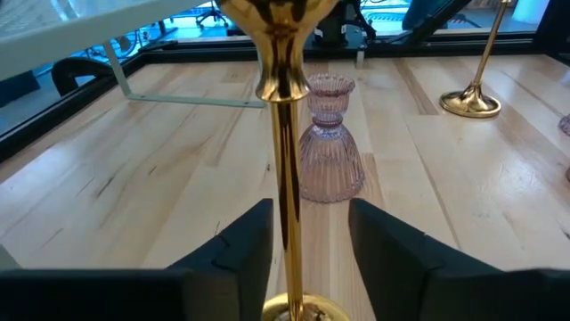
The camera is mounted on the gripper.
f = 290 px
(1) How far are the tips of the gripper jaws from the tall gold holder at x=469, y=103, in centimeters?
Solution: 33.0 cm
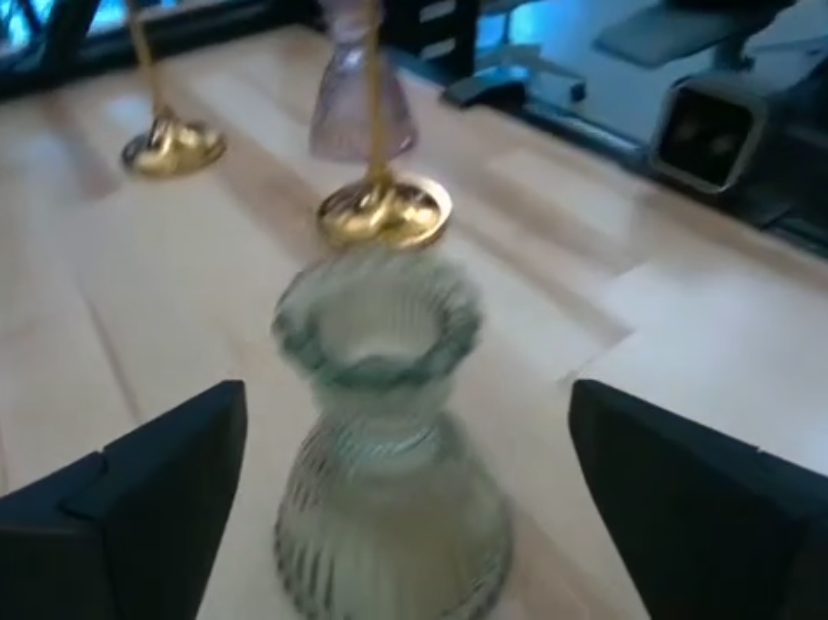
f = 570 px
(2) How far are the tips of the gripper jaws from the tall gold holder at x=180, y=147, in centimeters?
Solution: 30.4 cm
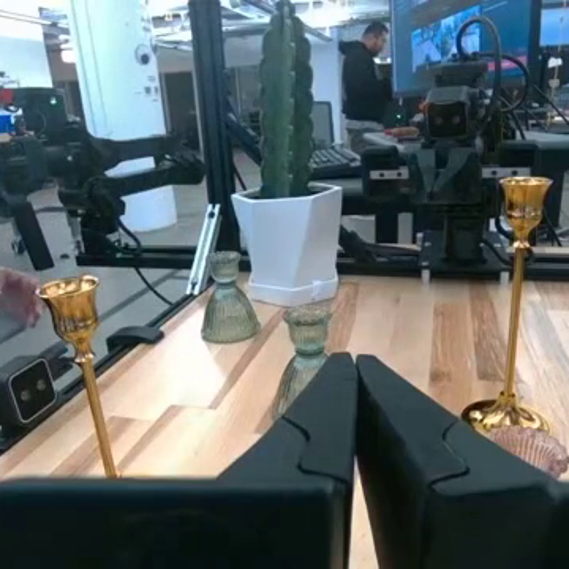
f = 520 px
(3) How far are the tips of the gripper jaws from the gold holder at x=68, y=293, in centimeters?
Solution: 21.1 cm
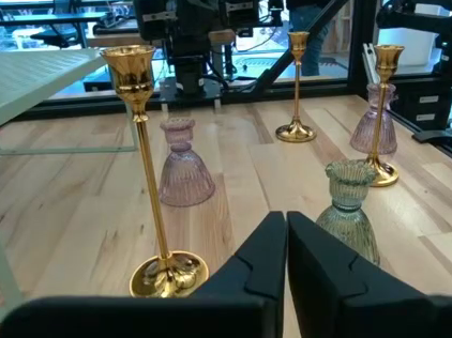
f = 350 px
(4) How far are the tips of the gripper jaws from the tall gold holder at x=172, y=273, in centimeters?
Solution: 20.7 cm
